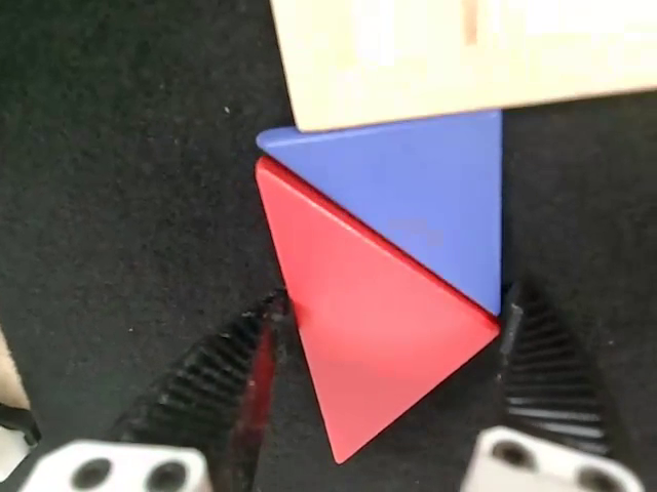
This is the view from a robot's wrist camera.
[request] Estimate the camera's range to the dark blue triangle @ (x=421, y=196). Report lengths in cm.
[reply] about 10 cm
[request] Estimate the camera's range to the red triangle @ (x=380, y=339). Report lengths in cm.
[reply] about 12 cm
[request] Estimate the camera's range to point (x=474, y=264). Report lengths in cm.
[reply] about 10 cm
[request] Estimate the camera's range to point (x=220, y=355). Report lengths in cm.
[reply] about 10 cm
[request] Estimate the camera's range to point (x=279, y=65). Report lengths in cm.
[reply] about 9 cm
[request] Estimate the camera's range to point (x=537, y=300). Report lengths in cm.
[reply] about 11 cm
